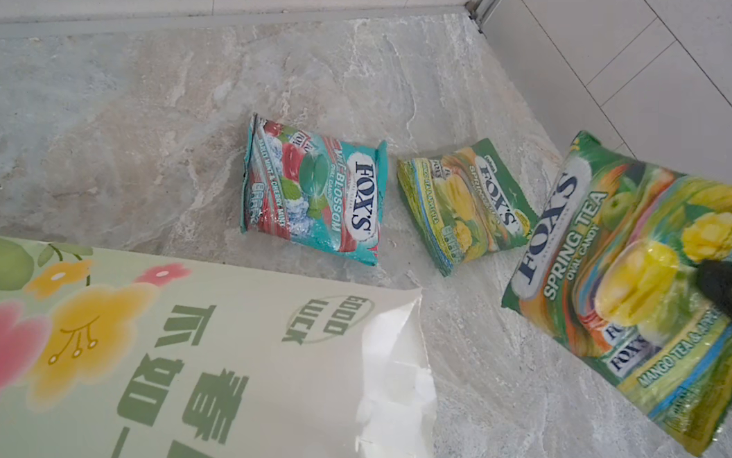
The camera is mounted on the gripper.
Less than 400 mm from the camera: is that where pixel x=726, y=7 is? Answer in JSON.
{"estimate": false}
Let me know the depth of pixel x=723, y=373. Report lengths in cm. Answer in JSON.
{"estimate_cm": 27.0}
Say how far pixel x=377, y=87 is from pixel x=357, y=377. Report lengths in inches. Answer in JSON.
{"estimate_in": 20.1}
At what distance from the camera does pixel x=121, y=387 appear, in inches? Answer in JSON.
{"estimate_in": 6.0}
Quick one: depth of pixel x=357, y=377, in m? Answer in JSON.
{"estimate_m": 0.132}
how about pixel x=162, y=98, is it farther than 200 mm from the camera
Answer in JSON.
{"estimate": true}
